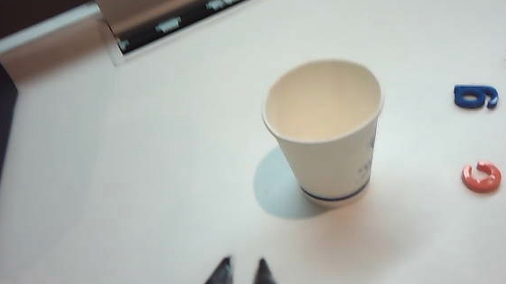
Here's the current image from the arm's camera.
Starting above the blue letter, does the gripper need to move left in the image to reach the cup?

Yes.

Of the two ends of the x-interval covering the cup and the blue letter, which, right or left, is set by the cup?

Left.

